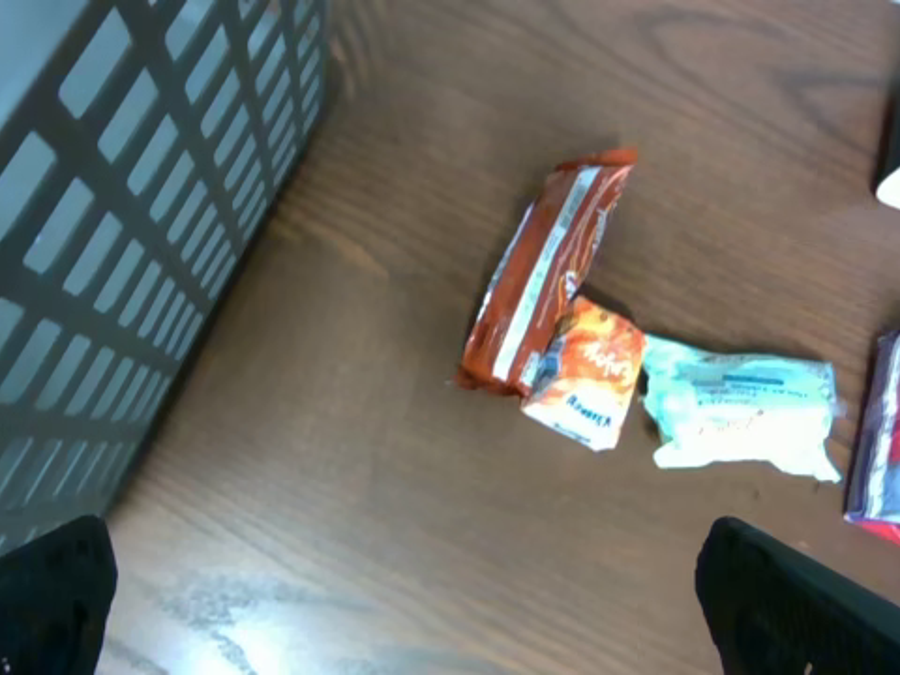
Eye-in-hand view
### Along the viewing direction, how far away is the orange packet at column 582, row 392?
Depth: 34 cm.

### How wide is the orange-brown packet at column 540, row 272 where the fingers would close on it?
That'd be about 5 cm.

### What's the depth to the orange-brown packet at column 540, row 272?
About 35 cm.

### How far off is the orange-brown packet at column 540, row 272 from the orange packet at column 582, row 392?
I'd say 7 cm.

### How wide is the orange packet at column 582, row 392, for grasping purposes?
Probably around 5 cm.

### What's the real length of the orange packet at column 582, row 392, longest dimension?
8 cm, roughly.

